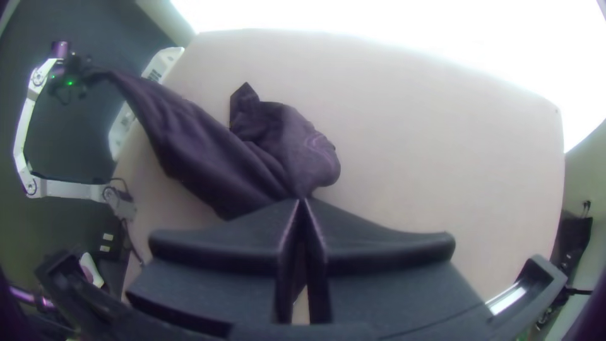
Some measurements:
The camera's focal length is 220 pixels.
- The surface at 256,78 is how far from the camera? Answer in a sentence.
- The surface at 256,78 lies at roughly 0.484 m from the camera.
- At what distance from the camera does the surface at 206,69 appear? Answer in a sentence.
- The surface at 206,69 sits 0.589 m from the camera.
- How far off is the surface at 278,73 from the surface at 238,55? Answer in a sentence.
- distance from the surface at 238,55 to the surface at 278,73 is roughly 0.182 m
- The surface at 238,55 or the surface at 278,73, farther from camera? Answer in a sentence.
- Measured from the camera, the farther of the surface at 238,55 and the surface at 278,73 is the surface at 238,55.
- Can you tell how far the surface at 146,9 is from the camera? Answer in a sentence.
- The surface at 146,9 sits 1.073 m from the camera.
